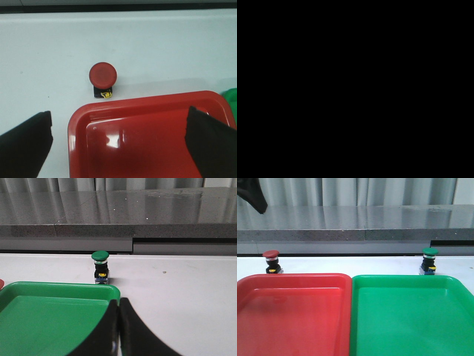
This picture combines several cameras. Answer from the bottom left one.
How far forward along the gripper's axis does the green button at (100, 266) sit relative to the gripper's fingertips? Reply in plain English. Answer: Roughly 26.8 centimetres ahead of the tips.
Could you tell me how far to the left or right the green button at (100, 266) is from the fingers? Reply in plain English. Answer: Looks like 4.1 centimetres left.
